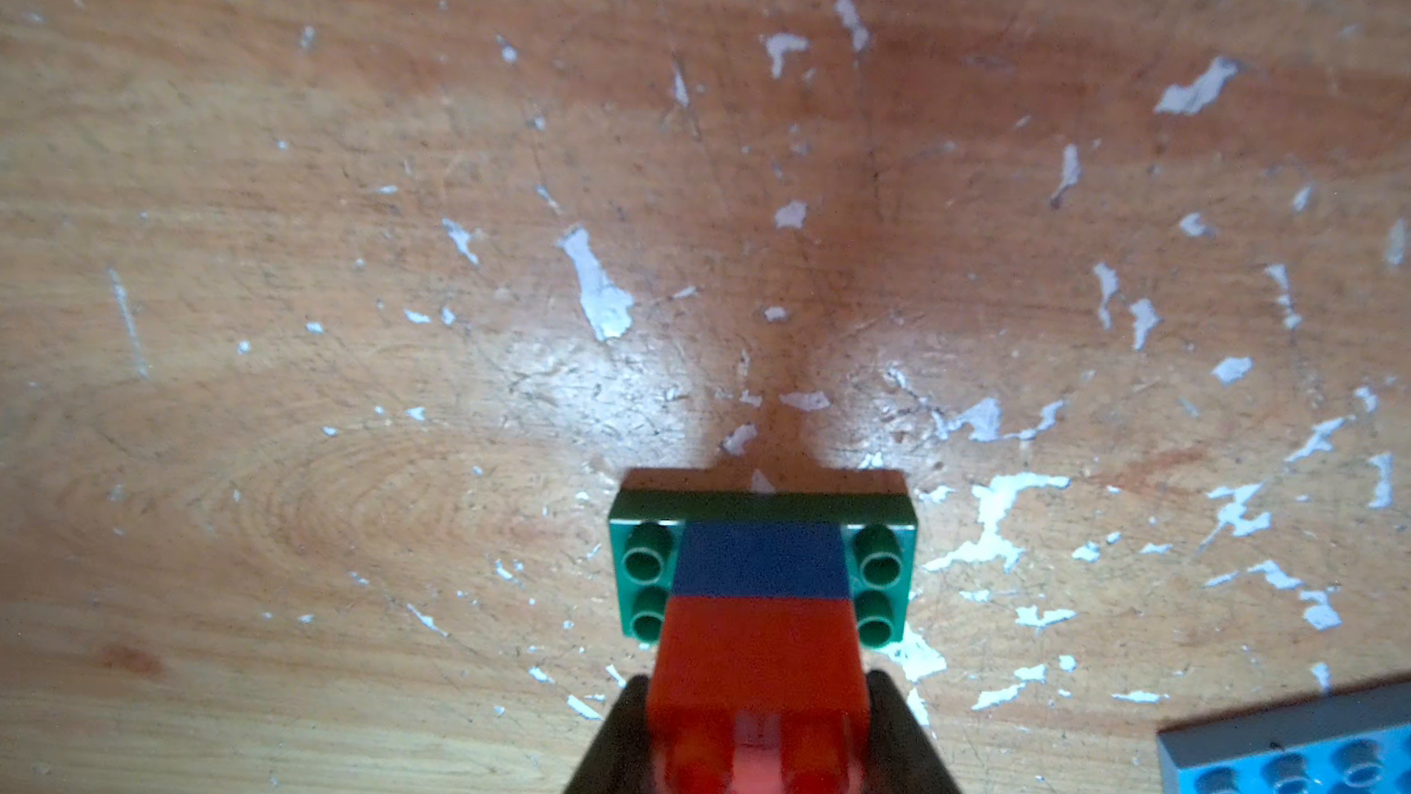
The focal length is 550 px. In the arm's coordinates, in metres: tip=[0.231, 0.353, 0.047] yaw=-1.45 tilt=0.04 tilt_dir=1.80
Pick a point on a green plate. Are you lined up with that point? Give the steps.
Green plate: at (644, 568)
Spot straight below the gripper: (761, 702)
Error right in the image ≈ -0.026 m
Error up in the image ≈ 0.005 m
Image right, in the arm's axes = (cos(yaw), sin(yaw)) = (cos(-1.45), sin(-1.45)) = (0.121, -0.993)
Image up, in the arm's axes = (-sin(yaw), cos(yaw)) = (0.993, 0.121)
Move = error right · image right + error up · image up = -0.026 · (0.121, -0.993) + 0.005 · (0.993, 0.121) = (0.002, 0.026) m
Goal = tip + move = (0.231, 0.353) + (0.002, 0.026) = (0.233, 0.379) m
Length of the move = √(0.002² + 0.026²) = 0.026 m
Lined up (within 0.02 m)? 0.026 ≥ 0.02, so no
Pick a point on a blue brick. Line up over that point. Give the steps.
Blue brick: at (759, 560)
Spot straight below the gripper: (761, 702)
Error right in the image ≈ -0.001 m
Error up in the image ≈ 0.015 m
Image right, in the arm's axes = (cos(yaw), sin(yaw)) = (cos(-1.45), sin(-1.45)) = (0.121, -0.993)
Image up, in the arm's axes = (-sin(yaw), cos(yaw)) = (0.993, 0.121)
Move = error right · image right + error up · image up = -0.001 · (0.121, -0.993) + 0.015 · (0.993, 0.121) = (0.015, 0.003) m
Goal = tip + move = (0.231, 0.353) + (0.015, 0.003) = (0.246, 0.356) m
Length of the move = √(0.015² + 0.003²) = 0.015 m
Already lined up (within 0.02 m)? 0.015 < 0.02, so yes
